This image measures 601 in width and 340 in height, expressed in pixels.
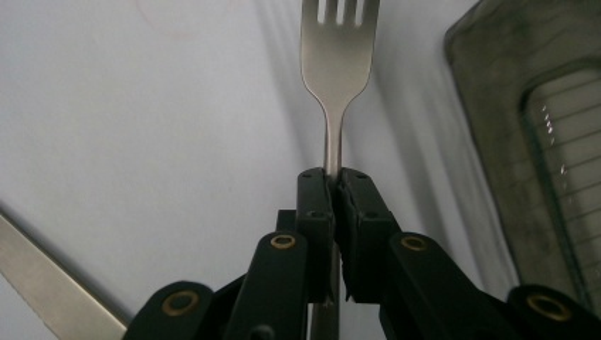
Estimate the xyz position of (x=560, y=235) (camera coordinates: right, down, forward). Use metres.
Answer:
(0.084, 0.021, 0.098)

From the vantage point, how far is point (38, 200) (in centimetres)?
12.0

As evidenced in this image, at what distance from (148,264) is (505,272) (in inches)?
5.82

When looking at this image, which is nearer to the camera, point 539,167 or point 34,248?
point 539,167

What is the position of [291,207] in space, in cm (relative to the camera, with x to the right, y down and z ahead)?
(-0.4, 1.5, 12.5)

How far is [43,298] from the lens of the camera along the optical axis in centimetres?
12.0

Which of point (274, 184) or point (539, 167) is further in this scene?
point (274, 184)

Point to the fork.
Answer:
[338,64]

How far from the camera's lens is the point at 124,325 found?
0.121m

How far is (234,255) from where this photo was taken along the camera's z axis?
12.4 centimetres

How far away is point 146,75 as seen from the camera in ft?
0.401

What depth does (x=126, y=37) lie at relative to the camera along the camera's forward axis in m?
0.122

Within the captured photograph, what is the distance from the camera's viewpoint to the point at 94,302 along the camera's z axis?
0.121 m

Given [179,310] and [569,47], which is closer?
[179,310]

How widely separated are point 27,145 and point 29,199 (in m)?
0.021

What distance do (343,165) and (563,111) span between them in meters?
0.096

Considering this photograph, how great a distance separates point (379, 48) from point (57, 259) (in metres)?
0.154

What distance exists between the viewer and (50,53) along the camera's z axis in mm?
120
